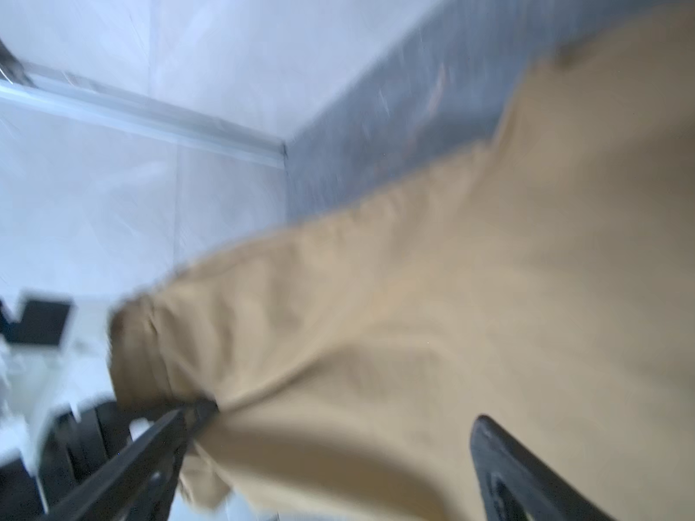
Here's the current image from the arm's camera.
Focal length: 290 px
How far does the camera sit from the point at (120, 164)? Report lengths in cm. approx. 45.1 cm
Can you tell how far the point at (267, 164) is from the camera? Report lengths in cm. approx. 59.3 cm
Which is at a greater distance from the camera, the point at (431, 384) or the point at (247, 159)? the point at (247, 159)
